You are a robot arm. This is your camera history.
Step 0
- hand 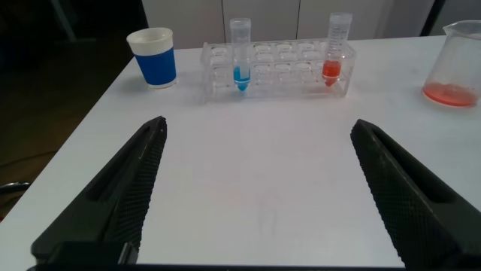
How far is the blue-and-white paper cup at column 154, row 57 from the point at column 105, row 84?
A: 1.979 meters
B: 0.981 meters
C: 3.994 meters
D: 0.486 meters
A
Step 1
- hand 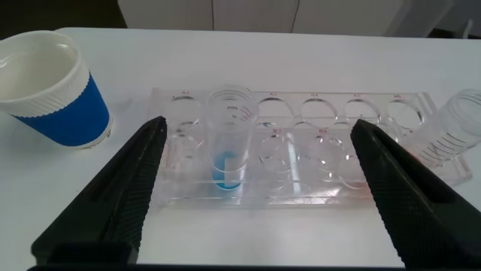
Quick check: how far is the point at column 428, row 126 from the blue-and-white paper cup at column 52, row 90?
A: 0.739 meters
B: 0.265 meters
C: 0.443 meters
B
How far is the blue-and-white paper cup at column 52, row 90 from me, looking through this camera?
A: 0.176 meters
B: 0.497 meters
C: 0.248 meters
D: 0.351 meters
A
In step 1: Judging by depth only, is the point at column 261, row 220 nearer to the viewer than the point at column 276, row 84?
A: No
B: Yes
B
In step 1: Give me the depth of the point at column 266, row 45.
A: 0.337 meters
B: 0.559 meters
A
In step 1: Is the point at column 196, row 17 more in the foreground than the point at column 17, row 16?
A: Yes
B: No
A
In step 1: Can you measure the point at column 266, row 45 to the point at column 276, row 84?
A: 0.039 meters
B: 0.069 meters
B
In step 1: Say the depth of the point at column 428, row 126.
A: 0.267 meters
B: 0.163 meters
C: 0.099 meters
B
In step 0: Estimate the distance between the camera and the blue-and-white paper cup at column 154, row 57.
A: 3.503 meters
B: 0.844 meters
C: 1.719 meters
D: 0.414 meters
D
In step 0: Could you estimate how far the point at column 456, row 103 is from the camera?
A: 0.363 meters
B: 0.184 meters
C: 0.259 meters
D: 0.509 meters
A
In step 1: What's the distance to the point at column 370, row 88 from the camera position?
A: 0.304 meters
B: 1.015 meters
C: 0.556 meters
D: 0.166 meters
A
